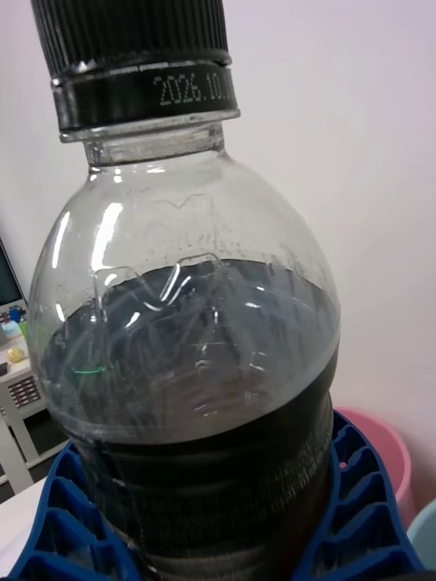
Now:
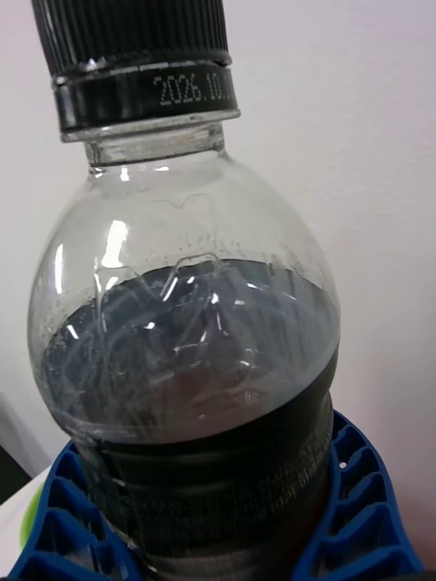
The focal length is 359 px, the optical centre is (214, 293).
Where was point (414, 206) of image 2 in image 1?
out of view
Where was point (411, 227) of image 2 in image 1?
out of view
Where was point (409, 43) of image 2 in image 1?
out of view
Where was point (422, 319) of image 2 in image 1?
out of view
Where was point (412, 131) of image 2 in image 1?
out of view
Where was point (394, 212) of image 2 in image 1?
out of view
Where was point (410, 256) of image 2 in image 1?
out of view
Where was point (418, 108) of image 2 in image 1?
out of view
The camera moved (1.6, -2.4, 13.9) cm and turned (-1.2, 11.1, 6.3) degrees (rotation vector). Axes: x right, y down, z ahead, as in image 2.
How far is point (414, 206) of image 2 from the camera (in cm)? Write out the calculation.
In image 1: out of view, so can't triangulate
Depth ≈ 29.1 cm
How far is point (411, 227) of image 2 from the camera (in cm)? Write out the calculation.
In image 1: out of view, so can't triangulate
Depth ≈ 29.8 cm
